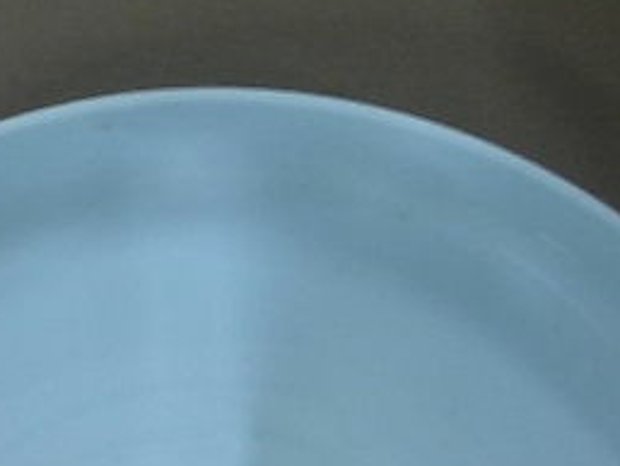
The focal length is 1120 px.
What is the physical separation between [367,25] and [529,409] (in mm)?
61

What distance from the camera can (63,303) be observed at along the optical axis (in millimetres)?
161

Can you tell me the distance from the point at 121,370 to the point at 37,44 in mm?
50

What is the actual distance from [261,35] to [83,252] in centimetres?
4.2

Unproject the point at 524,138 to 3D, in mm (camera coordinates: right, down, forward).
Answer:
(32, -14, 173)

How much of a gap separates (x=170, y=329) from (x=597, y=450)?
6.4 cm

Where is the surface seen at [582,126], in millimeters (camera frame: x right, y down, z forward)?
(41, -16, 173)

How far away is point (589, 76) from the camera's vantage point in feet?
0.568

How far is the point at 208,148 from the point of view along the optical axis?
0.506ft

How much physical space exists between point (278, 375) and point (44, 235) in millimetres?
40

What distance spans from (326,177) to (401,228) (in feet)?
0.044

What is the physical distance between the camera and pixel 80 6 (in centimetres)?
16.5

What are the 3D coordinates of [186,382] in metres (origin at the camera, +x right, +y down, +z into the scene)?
(-0.018, 0.022, 0.165)

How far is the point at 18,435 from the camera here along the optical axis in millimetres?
162

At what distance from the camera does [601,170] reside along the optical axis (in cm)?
17.4

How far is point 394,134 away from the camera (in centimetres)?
15.2

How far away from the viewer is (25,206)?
6.08 inches

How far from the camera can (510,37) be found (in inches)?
6.75
